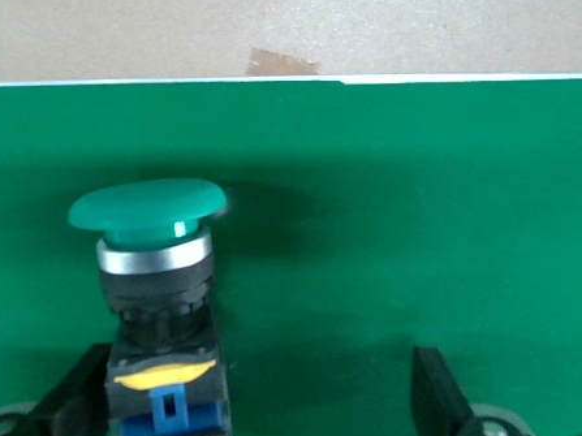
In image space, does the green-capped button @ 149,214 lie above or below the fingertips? above
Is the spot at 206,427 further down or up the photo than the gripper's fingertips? down
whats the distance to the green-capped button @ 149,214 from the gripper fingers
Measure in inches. 2.7 inches
